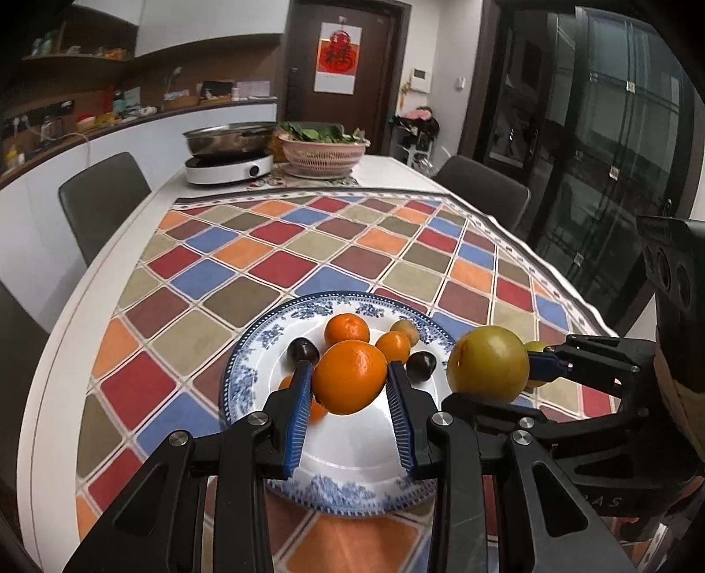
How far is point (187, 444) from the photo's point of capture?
6.1 centimetres

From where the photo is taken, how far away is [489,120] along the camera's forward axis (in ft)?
4.63

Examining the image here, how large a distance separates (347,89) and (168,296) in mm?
2303

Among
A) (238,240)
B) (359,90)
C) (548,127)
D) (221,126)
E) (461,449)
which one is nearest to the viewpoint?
(461,449)

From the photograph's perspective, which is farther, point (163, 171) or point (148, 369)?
point (163, 171)

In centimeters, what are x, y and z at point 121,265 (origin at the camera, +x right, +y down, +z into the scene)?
(-35.8, -5.4, 31.2)

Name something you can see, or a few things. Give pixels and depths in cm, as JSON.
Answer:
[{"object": "cooker", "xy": [229, 163], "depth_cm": 54.3}, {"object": "checkered tablecloth", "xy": [309, 247], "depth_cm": 39.1}, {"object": "blue-and-white plate", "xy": [353, 494], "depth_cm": 14.5}]

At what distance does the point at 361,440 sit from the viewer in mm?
184

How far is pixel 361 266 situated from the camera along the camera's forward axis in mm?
365

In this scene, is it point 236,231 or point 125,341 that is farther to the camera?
point 236,231

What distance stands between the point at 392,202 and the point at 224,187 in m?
0.41

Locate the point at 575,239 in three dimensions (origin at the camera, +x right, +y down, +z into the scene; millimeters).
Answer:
(1164, -313, 1011)

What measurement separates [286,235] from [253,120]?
5.018 feet

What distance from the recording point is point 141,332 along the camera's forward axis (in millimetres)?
232

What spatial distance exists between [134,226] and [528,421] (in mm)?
637

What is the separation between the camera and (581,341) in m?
0.12

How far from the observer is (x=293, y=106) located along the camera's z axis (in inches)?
68.88

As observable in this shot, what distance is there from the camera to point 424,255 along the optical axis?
411mm
